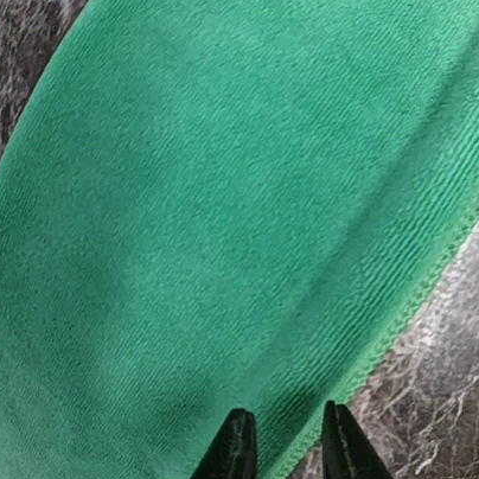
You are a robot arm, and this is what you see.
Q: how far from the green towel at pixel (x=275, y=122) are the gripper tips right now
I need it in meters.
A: That's about 0.080 m.
